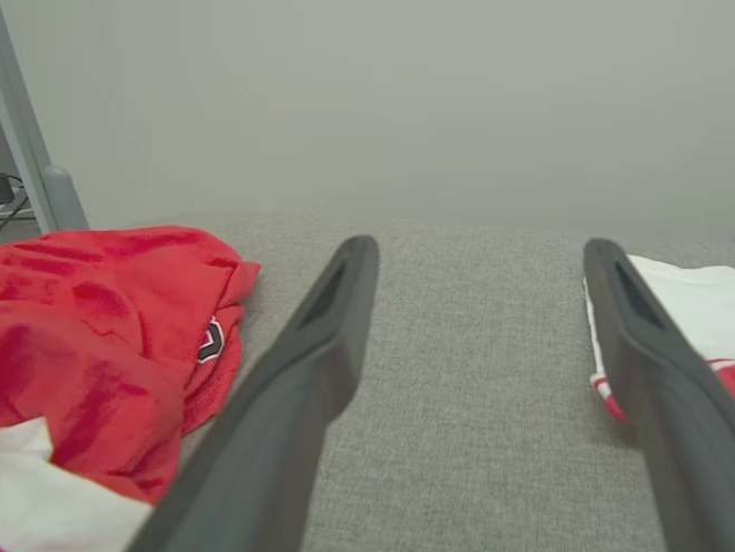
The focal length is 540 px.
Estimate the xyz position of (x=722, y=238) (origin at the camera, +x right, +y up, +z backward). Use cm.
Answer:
(43.9, 4.2, -59.9)

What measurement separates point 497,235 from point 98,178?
66.8cm

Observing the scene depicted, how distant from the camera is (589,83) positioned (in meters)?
0.55

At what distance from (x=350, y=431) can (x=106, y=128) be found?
0.70 m

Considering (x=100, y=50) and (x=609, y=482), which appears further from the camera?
(x=100, y=50)

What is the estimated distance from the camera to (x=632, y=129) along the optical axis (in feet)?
1.85

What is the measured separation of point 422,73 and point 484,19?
95 mm

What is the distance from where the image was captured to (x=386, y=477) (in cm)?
22.1

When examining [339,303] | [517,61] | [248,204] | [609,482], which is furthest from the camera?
[248,204]

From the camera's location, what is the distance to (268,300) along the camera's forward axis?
335mm

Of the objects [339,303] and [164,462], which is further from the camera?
[164,462]

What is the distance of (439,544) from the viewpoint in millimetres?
196

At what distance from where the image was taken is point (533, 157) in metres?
0.62

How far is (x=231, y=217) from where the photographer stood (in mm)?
453

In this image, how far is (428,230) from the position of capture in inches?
15.56

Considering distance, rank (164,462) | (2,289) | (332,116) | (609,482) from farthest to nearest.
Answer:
1. (332,116)
2. (2,289)
3. (164,462)
4. (609,482)

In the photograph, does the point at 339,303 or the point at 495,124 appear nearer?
the point at 339,303

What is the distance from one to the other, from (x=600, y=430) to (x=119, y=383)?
18.9cm

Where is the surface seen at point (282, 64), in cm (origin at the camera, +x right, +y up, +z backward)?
(-10.0, 25.0, -66.0)

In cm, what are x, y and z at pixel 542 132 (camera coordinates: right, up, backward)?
(20.2, 16.7, -60.1)

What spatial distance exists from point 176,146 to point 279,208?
15.4cm

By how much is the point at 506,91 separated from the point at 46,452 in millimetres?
532

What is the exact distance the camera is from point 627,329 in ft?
0.25
